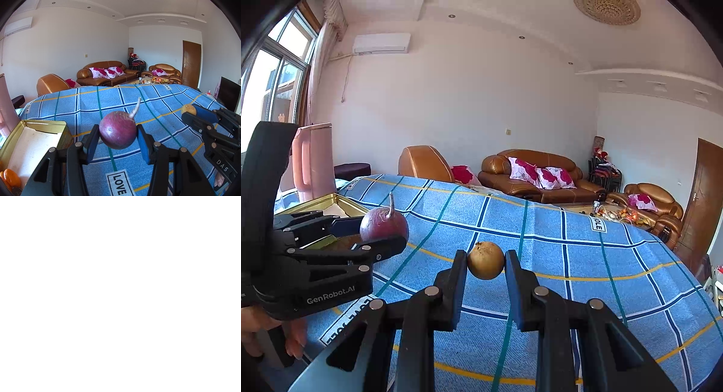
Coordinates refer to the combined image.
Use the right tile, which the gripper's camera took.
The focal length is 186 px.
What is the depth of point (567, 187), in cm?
263.2
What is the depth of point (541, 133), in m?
2.988
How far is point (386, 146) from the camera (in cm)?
210.6
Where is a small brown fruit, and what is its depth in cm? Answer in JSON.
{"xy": [485, 260], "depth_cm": 11.1}
